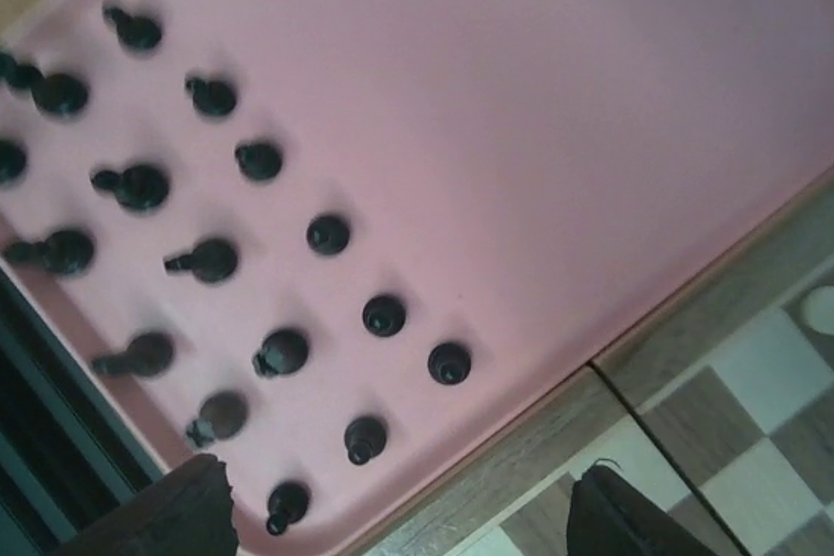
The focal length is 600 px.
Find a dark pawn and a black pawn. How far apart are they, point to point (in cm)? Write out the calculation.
Dark pawn: at (148, 357), depth ≈ 21.3 cm
Black pawn: at (289, 499), depth ≈ 21.9 cm
Offset across the image ≈ 7.2 cm
Depth offset = 21.9 - 21.3 = 0.6 cm
Distance = √(offset across the image² + depth offset²) = √(7.2² + 0.6²) = 7.2 cm
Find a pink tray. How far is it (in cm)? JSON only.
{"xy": [546, 111], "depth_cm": 21.5}
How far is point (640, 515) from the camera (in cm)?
7.3
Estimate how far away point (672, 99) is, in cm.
21.2
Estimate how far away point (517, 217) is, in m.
0.217
